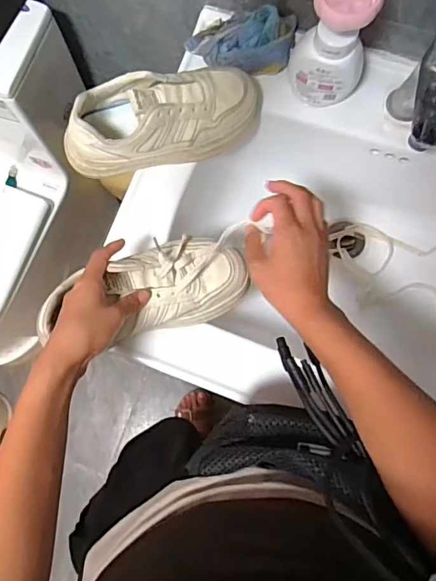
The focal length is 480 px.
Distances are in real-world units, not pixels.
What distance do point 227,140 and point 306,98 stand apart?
11.6 cm

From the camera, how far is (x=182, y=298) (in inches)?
20.21

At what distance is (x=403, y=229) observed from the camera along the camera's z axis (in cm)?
72.9

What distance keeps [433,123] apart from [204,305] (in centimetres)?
30.0

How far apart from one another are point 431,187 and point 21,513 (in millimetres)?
635

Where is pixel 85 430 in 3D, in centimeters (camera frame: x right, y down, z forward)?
(-34.1, 35.6, 123.7)

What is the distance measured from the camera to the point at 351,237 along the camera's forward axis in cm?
73.8

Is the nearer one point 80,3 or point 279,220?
point 279,220

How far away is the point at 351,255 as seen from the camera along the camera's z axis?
0.74m

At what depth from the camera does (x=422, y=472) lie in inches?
13.97

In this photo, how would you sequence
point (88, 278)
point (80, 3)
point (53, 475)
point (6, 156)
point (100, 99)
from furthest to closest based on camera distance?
point (6, 156), point (80, 3), point (100, 99), point (88, 278), point (53, 475)

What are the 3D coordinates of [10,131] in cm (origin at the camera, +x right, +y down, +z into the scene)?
(-40.9, -31.3, 89.8)

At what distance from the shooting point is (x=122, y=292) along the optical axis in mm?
489

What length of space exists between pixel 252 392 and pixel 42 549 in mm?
268

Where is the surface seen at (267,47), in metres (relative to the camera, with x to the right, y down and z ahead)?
(0.059, -0.296, 0.579)

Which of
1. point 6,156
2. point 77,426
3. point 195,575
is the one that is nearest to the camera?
point 195,575

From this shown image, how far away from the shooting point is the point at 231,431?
43.8cm

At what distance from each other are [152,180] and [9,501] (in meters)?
0.39

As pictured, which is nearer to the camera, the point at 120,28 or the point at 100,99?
the point at 100,99

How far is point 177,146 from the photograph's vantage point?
22.20 inches

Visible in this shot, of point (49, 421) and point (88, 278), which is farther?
point (88, 278)

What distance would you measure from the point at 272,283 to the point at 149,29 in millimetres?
481

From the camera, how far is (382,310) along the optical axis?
28.04 inches
